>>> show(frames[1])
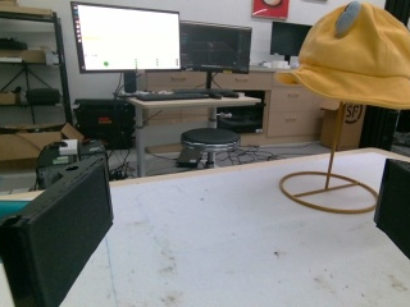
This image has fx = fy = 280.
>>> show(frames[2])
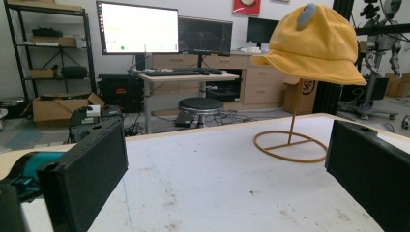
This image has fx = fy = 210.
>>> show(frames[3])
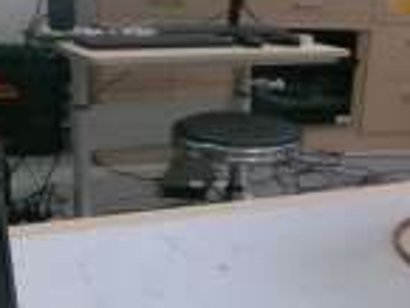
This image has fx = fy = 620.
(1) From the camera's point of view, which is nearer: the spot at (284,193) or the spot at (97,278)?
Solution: Out of the spot at (284,193) and the spot at (97,278), closest to the camera is the spot at (97,278).
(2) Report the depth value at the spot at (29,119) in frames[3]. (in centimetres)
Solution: The spot at (29,119) in frames[3] has a depth from the camera of 273.9 centimeters.
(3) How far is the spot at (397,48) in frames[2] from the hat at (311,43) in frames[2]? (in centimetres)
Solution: The straight-line distance between the spot at (397,48) in frames[2] and the hat at (311,43) in frames[2] is 368.1 centimeters.
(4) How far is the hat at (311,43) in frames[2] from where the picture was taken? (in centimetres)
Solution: Relative to the camera, the hat at (311,43) in frames[2] sits at a depth of 34.5 centimeters.
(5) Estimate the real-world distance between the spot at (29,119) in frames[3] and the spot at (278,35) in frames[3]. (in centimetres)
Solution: The straight-line distance between the spot at (29,119) in frames[3] and the spot at (278,35) in frames[3] is 132.2 centimeters.
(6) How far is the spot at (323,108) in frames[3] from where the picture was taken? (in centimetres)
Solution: The depth of the spot at (323,108) in frames[3] is 301.3 centimeters.
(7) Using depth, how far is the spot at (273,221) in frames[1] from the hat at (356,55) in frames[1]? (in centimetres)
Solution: Measured in 3D, the distance from the spot at (273,221) in frames[1] to the hat at (356,55) in frames[1] is 23.6 centimeters.
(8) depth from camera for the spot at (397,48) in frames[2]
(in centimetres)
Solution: The image puts the spot at (397,48) in frames[2] at a depth of 291.5 centimeters.
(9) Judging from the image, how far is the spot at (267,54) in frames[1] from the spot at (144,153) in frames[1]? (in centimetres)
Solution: The spot at (267,54) in frames[1] and the spot at (144,153) in frames[1] sit about 228.3 centimeters from each other.
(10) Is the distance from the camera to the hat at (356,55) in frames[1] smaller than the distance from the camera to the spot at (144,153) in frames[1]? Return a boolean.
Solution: true
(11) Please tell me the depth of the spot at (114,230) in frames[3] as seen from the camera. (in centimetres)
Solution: From where the picture was taken, the spot at (114,230) in frames[3] is about 48.4 centimeters away.
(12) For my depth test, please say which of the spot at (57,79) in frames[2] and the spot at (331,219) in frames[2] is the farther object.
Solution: Of the spot at (57,79) in frames[2] and the spot at (331,219) in frames[2], the one farther from the camera is the spot at (57,79) in frames[2].
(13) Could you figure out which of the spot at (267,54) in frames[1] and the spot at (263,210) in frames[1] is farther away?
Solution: Of the spot at (267,54) in frames[1] and the spot at (263,210) in frames[1], the more remote from the camera is the spot at (267,54) in frames[1].
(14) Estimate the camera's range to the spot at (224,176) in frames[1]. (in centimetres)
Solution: Judging by eye, the spot at (224,176) in frames[1] is 52.0 centimeters from the camera.
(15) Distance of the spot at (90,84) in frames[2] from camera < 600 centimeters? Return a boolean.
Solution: true
